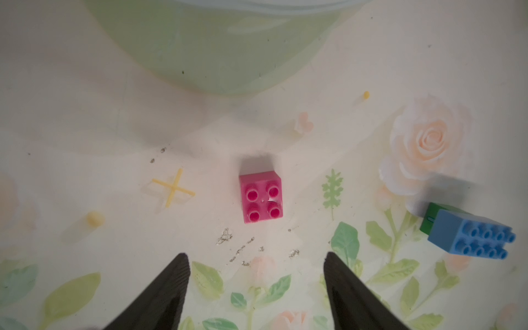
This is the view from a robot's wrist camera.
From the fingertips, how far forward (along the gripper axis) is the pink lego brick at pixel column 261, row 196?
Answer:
Approximately 0.053 metres.
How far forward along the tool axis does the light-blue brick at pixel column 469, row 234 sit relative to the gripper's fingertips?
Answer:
Approximately 0.053 metres.
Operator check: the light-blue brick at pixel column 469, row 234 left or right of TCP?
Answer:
Right.
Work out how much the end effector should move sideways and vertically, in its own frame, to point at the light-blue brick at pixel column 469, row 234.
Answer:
Right 0.183 metres, down 0.038 metres.
